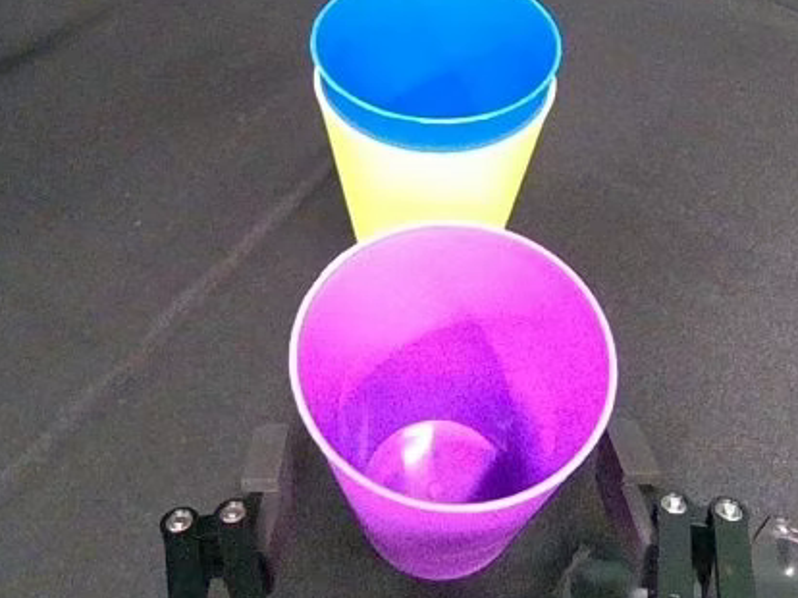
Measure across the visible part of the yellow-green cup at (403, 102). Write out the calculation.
Real span ≈ 5.8 cm
Opposite edges: (321, 110), (555, 88)
Span in the image = √((555 − 321)² + (110 − 88)²) = 235 px
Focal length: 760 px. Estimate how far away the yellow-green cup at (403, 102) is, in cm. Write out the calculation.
Distance from the camera = focal length × real span ÷ span in the image = 760 × 5.8 ÷ 235 = 18.8 cm
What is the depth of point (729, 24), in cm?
35.0
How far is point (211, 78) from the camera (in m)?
0.33
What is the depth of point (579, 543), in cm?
20.2
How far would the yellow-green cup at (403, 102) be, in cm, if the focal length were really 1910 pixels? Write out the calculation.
Distance from the camera = focal length × real span ÷ span in the image = 1910 × 5.8 ÷ 235 = 47.1 cm
